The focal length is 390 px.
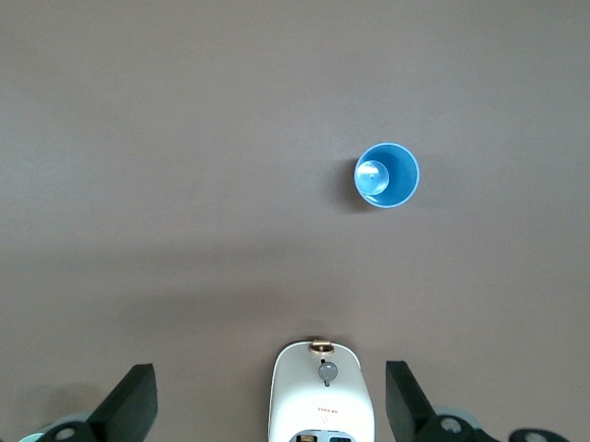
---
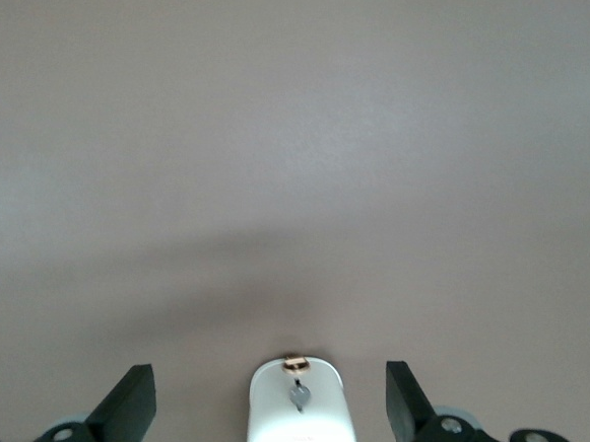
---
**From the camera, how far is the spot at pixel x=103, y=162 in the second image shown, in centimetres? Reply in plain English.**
Measured from the camera, the spot at pixel x=103, y=162 in the second image shown is 56.0 centimetres away.

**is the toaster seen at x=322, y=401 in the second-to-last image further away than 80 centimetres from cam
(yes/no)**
No.

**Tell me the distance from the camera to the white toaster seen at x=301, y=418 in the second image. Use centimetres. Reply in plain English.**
The picture puts the white toaster seen at x=301, y=418 in the second image at a depth of 44.3 centimetres.

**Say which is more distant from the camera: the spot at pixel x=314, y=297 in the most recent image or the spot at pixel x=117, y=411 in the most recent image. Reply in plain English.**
Between the spot at pixel x=314, y=297 in the most recent image and the spot at pixel x=117, y=411 in the most recent image, the greater distance from the camera belongs to the spot at pixel x=314, y=297 in the most recent image.

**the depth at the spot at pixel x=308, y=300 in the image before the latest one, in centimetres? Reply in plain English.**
Relative to the camera, the spot at pixel x=308, y=300 in the image before the latest one sits at a depth of 62.6 centimetres.

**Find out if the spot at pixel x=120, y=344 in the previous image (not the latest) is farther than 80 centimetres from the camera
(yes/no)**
No.

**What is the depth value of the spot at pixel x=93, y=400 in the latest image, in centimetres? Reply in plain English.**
From the lens, the spot at pixel x=93, y=400 in the latest image is about 59.6 centimetres away.

